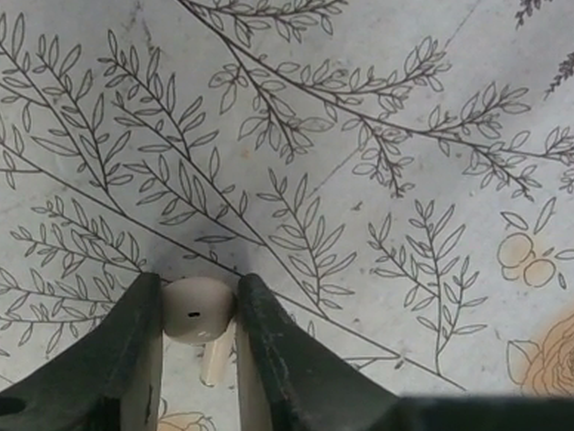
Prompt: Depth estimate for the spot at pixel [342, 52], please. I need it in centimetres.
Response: Somewhere near 13.3 centimetres.

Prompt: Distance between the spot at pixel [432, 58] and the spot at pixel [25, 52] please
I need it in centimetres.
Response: Straight line: 8.3 centimetres.

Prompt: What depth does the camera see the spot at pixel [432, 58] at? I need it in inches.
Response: About 5.4 inches.

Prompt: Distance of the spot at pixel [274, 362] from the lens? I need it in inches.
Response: Roughly 3.6 inches.

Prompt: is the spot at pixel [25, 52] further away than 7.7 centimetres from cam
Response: yes

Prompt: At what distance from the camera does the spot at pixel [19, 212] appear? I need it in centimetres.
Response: Depth: 13.3 centimetres.

